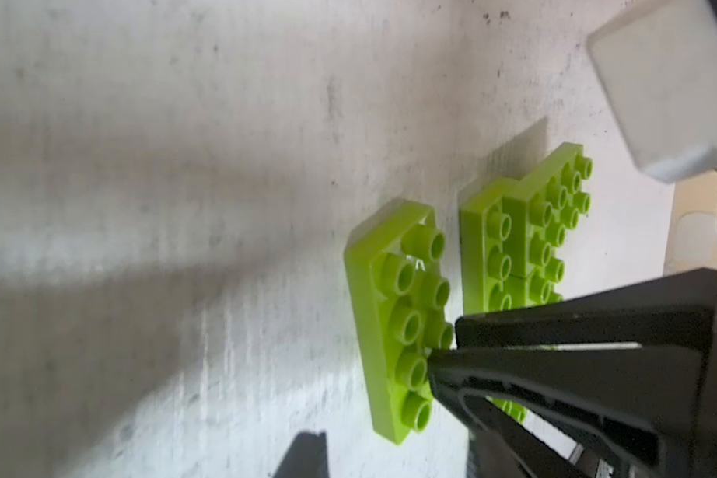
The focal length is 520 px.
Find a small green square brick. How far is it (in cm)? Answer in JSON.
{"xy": [399, 287], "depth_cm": 14.2}
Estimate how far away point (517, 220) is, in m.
0.191
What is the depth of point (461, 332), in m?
0.173
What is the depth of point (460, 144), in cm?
18.1
